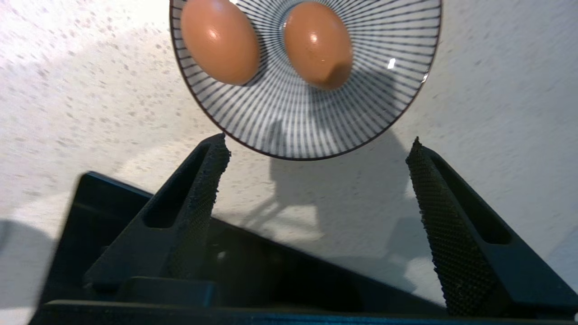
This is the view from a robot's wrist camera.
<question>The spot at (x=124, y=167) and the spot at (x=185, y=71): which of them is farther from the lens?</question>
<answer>the spot at (x=124, y=167)</answer>
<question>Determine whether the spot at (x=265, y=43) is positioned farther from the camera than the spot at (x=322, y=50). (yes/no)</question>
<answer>yes</answer>
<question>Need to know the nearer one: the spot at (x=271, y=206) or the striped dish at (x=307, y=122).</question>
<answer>the striped dish at (x=307, y=122)</answer>
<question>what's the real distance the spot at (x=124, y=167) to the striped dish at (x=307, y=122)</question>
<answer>about 0.161 metres</answer>
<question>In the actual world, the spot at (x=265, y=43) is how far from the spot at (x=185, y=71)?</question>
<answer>about 0.063 metres</answer>
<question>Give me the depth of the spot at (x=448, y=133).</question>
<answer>about 0.271 metres</answer>
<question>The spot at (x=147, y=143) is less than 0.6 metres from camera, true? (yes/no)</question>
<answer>yes</answer>
